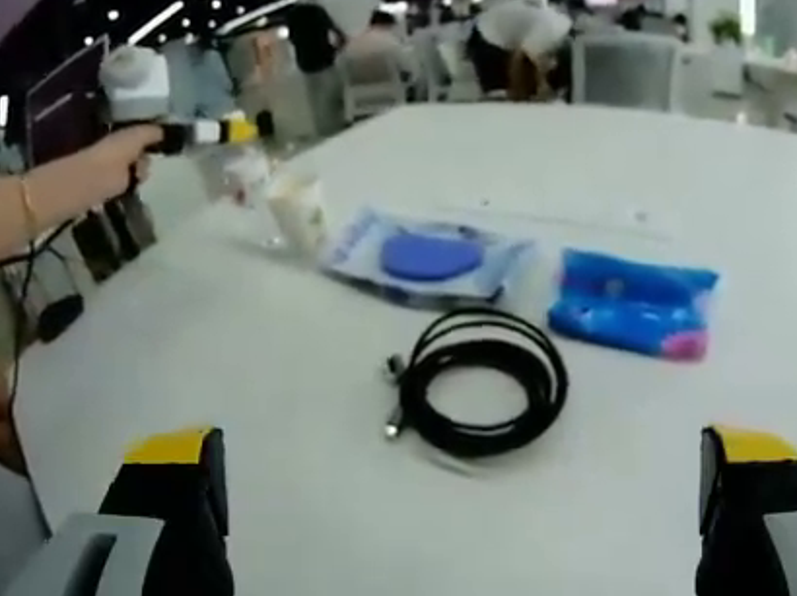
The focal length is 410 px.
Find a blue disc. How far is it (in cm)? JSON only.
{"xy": [415, 257], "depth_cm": 40.7}
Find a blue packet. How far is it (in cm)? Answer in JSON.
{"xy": [617, 301], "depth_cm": 30.5}
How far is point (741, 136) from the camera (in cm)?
68.0
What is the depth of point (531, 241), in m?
0.39
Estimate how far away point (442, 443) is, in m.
0.23
